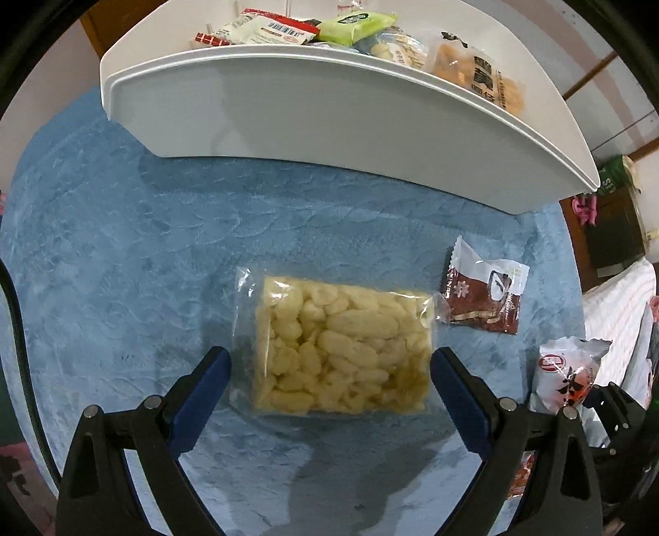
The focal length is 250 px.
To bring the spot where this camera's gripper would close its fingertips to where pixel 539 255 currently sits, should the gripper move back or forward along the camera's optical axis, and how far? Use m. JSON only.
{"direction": "forward", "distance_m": 0.023}

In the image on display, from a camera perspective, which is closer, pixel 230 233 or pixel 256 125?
pixel 256 125

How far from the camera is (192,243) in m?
0.12

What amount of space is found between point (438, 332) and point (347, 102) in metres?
0.12

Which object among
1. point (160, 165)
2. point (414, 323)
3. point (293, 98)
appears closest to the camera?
point (293, 98)

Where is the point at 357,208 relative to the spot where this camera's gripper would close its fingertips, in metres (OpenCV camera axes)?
(0.016, -0.073, 0.005)

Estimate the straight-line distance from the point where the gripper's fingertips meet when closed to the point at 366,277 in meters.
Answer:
0.04

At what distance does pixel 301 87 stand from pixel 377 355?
106mm

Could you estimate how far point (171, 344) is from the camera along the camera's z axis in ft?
0.37

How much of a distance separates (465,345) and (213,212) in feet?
0.54

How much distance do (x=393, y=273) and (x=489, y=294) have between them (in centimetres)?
6.2

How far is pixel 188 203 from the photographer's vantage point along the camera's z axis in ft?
0.41

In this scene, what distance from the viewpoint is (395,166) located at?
12.0 centimetres

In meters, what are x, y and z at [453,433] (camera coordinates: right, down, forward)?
(0.080, 0.099, 0.125)

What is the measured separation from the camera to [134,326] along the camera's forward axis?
109 millimetres

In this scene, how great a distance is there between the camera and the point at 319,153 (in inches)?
4.57

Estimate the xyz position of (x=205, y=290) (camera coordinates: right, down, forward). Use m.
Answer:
(-0.063, 0.006, 0.119)

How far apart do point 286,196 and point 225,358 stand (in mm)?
88

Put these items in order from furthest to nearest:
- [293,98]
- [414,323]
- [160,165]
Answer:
[160,165] > [414,323] > [293,98]

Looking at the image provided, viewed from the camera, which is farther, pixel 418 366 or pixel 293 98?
pixel 418 366

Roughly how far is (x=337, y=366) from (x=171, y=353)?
0.287 feet

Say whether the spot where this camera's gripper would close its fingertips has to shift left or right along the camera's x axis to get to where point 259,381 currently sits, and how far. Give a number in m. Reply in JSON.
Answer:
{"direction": "left", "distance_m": 0.027}

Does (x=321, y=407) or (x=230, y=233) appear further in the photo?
(x=230, y=233)

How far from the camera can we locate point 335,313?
0.323 ft

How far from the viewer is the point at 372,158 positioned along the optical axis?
0.380 feet

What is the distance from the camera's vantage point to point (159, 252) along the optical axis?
0.12m

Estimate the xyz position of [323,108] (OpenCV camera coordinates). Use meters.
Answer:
(-0.002, -0.065, 0.081)
